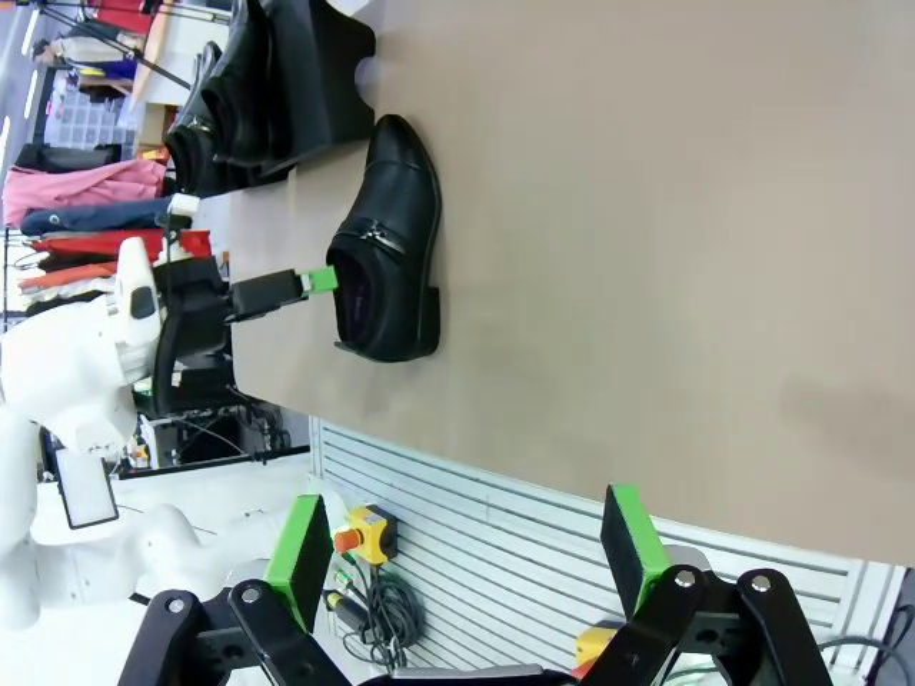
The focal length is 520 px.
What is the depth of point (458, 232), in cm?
50.8
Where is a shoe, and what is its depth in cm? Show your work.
Position in the image: (388, 236)
Edges: (334, 238), (435, 239)
Size in the image = sqrt((435 - 334)^2 + (239 - 238)^2) = 101 px
True size: about 10.3 cm
Depth = focal length * true size / size in the image = 520 * 10.3 / 101 = 53.0 cm
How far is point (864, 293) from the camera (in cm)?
25.1
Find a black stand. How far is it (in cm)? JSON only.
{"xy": [322, 86], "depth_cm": 54.3}
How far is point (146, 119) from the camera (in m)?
5.177
